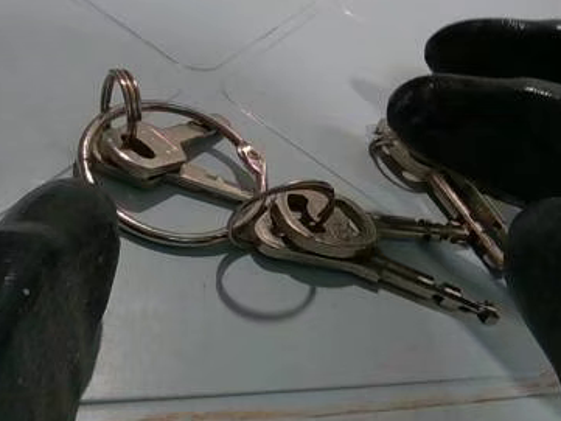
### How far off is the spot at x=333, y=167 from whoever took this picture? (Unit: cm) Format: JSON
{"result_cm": 17.0}

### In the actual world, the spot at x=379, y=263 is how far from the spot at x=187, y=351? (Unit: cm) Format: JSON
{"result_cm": 5.0}

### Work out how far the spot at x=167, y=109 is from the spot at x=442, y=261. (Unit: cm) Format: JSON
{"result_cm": 7.8}

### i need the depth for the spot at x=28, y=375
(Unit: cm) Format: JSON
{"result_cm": 6.8}

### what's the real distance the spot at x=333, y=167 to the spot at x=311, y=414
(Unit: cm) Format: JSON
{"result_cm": 7.7}

